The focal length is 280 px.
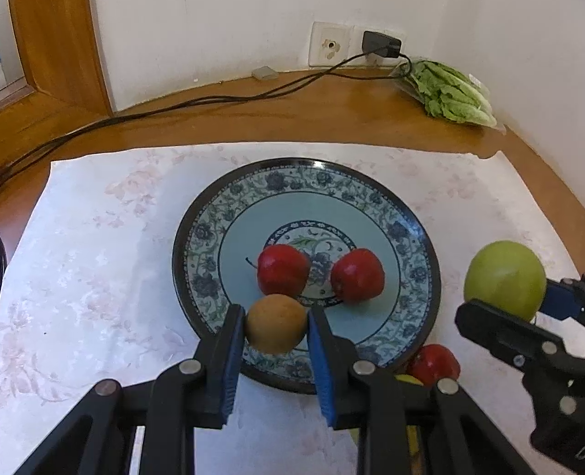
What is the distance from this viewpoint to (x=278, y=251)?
0.15m

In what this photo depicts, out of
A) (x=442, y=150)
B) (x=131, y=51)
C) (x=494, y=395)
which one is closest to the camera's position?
(x=494, y=395)

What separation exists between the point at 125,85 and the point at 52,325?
12.30 inches

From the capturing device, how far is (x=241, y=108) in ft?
1.07

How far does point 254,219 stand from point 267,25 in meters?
0.34

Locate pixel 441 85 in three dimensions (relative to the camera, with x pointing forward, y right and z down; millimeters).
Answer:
(392, 265, -264)

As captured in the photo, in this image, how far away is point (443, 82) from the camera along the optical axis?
1.298 ft

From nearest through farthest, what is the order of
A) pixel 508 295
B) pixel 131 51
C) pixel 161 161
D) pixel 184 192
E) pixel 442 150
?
pixel 508 295 → pixel 184 192 → pixel 161 161 → pixel 131 51 → pixel 442 150

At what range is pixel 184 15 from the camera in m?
0.26

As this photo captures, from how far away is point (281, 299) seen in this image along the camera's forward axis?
115 mm

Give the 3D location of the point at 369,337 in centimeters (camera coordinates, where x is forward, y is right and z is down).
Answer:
(15.5, 4.6, 5.9)

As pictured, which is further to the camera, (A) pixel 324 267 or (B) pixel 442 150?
(B) pixel 442 150

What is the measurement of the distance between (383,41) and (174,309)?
1.711ft

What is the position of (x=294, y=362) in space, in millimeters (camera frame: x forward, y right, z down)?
(140, 2, 66)

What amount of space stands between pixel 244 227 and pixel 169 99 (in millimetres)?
265

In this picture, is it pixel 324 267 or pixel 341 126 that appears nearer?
pixel 324 267

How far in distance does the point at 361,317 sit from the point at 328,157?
165 millimetres

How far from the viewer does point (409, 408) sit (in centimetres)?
6.5

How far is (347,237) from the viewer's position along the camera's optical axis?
202 mm

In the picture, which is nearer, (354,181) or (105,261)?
(105,261)

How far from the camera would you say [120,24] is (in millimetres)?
218

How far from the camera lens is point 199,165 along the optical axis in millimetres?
239

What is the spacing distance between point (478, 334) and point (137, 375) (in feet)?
0.57
